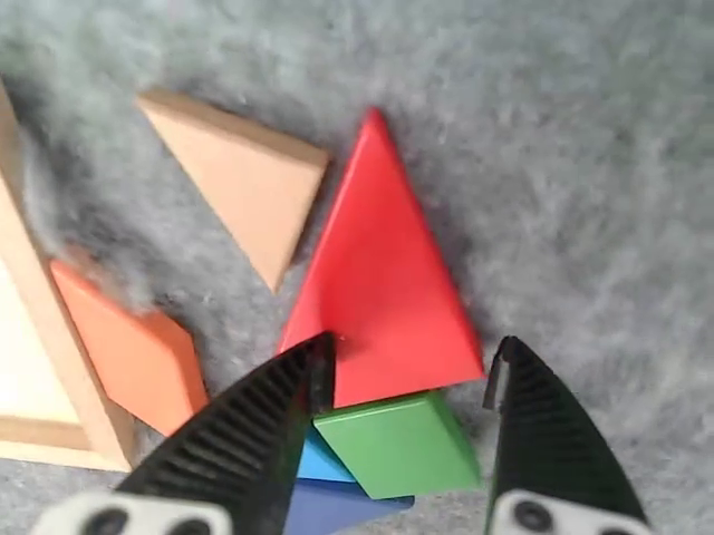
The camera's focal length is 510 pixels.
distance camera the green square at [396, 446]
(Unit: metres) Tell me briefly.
In camera coordinates, the green square at [396, 446] has a depth of 0.137 m.

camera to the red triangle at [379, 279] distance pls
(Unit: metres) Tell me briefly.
The z-distance from the camera to the red triangle at [379, 279] is 0.107 m.

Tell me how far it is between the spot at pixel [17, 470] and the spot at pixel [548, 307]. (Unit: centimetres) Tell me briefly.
Going straight from the spot at pixel [17, 470] to the spot at pixel [548, 307] covers 19.4 cm.

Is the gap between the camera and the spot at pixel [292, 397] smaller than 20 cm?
yes

